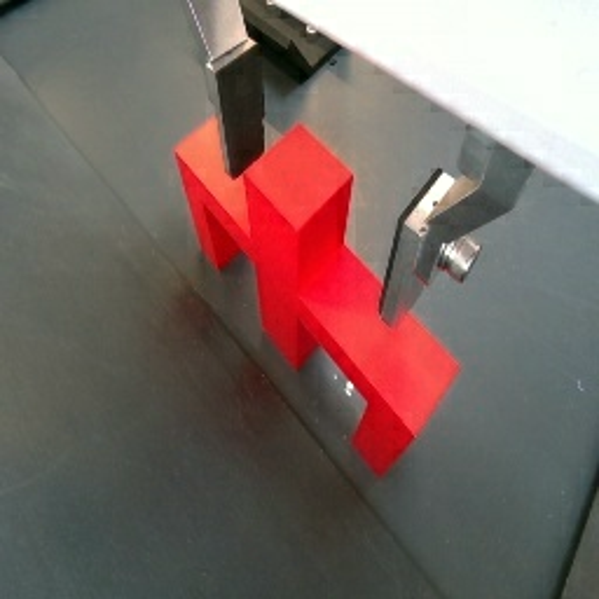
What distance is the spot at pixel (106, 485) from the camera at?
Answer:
4.7 in
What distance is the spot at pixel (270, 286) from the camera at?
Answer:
7.1 in
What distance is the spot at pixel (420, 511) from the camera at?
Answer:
7.4 in
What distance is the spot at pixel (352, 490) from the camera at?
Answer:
7.1 in
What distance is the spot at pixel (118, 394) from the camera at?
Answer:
5.7 in
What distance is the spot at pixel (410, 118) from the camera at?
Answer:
11.8 in
